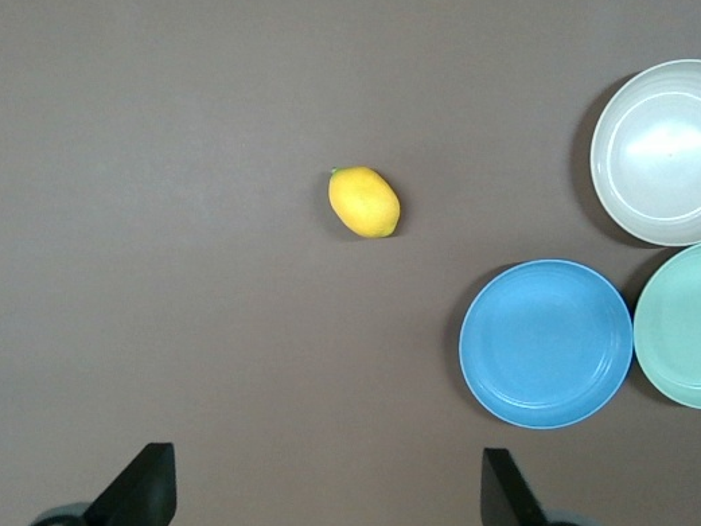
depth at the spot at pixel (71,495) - 65 cm.
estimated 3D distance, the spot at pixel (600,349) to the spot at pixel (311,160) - 40 cm.
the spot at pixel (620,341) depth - 58 cm.
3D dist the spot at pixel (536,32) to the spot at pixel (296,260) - 37 cm.
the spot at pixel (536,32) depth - 57 cm.
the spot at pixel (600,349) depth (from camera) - 59 cm.
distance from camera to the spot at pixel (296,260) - 61 cm.
